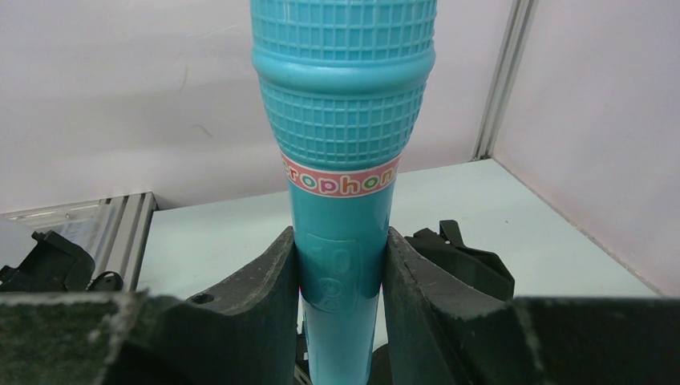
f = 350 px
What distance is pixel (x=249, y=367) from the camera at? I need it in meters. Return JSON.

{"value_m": 0.064}

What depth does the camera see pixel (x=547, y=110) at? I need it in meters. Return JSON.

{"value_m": 0.643}

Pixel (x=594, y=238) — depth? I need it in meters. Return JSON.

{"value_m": 0.591}

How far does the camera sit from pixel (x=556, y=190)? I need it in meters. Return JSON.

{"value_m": 0.652}

